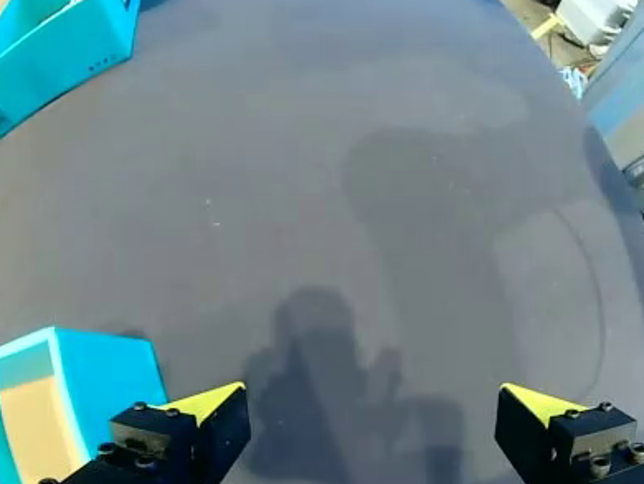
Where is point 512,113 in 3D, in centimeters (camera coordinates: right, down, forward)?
(24.4, -17.5, 38.8)

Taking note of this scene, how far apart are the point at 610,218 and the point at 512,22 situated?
381mm

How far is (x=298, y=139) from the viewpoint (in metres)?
0.370

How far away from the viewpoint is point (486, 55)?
1.385ft

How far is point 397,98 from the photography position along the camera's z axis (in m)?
0.389

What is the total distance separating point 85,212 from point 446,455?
1.552 ft

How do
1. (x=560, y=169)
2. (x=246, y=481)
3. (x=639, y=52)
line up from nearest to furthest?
(x=246, y=481) < (x=560, y=169) < (x=639, y=52)

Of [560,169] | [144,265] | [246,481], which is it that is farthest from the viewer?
[560,169]

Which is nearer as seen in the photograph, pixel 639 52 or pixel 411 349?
pixel 411 349

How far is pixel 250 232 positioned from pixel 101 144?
0.827 ft

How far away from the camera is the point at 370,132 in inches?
14.69

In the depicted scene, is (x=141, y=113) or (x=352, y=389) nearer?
(x=352, y=389)

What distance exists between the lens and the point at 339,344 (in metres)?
0.306

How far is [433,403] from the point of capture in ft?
0.944

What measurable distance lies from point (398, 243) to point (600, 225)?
277 mm

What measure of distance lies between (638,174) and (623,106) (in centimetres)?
21.3

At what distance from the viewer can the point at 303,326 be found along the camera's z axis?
312 millimetres

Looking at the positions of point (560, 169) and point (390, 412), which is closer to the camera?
point (390, 412)

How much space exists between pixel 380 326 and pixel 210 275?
0.554ft

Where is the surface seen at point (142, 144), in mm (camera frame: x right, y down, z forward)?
(-220, -118, 374)

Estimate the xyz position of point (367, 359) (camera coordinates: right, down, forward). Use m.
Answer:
(0.039, 0.106, 0.302)

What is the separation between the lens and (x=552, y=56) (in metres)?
1.462

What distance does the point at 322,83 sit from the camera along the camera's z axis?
39.6 cm
